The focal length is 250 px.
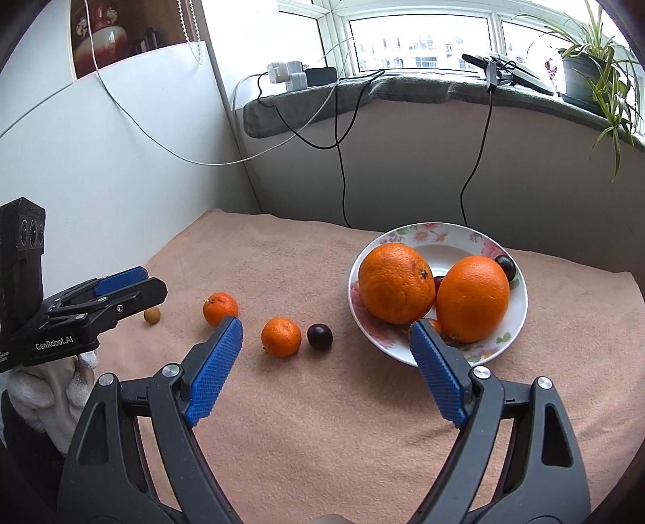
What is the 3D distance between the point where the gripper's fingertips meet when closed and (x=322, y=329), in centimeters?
9.3

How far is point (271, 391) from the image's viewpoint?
195 millimetres

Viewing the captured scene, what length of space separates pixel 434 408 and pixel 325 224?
0.943 ft

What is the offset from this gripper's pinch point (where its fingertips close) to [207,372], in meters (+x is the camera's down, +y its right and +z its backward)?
(0.005, -0.042, 0.055)

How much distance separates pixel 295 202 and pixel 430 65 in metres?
0.931

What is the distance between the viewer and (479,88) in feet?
0.821

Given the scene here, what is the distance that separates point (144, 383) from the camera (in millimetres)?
61

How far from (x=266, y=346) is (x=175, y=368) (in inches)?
5.83

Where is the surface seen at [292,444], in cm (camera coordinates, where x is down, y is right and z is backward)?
(14.9, -2.5, -15.1)

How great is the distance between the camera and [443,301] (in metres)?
0.180

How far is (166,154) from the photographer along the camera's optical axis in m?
0.381

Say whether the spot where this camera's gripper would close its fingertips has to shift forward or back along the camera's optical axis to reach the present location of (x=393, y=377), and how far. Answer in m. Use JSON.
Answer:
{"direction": "forward", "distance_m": 0.056}

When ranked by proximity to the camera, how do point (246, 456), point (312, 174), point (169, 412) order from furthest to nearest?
point (312, 174) > point (246, 456) > point (169, 412)

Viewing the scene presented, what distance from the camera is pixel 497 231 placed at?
377 millimetres

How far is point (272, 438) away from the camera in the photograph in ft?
0.516

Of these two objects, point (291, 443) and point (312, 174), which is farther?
point (312, 174)

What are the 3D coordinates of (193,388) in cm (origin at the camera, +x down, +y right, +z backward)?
(4.3, -4.2, -6.3)

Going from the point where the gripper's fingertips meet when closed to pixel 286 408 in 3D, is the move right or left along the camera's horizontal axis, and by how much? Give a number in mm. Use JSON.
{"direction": "left", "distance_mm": 33}

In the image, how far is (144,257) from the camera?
15.05 inches

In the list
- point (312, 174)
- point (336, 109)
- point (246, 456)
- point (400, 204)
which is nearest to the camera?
point (246, 456)

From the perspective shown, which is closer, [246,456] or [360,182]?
[246,456]

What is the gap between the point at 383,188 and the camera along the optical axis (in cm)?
43.9

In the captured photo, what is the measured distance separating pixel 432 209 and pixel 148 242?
53.4 cm

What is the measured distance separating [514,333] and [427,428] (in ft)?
0.338

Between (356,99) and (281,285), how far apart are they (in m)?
0.317

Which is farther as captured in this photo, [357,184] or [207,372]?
[357,184]

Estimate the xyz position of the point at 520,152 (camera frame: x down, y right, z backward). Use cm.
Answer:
(-16.0, 31.0, -27.5)
